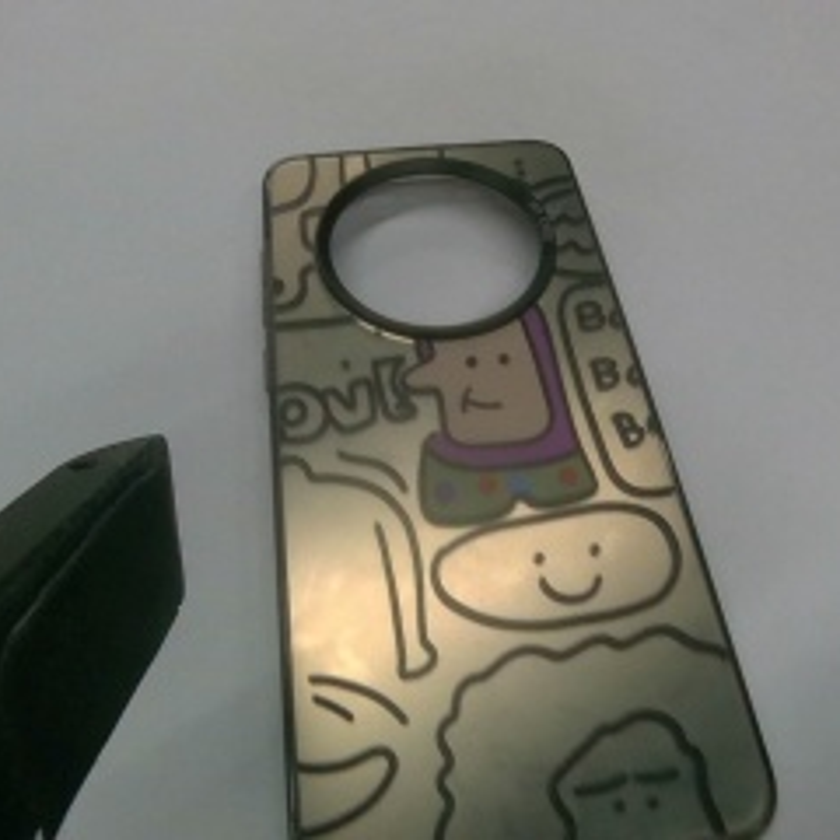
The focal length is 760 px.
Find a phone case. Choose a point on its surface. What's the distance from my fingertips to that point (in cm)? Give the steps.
Where the fingertips would meet: pixel (503, 471), depth ~ 11.4 cm
Phone case: pixel (516, 691), depth ~ 12.9 cm
Ahead = object depth - fingertip depth = 12.9 - 11.4 = 1.5 cm
Right of the fingertips ~ 0.4 cm
Down from the fingertips ~ 3.8 cm
Straight-line distance = sqrt(ahead**2 + right**2 + down**2) = sqrt(1.5**2 + 0.4**2 + 3.8**2) = 4.1 cm
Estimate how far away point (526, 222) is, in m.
0.201
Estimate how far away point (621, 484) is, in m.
0.149
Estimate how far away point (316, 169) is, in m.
0.191
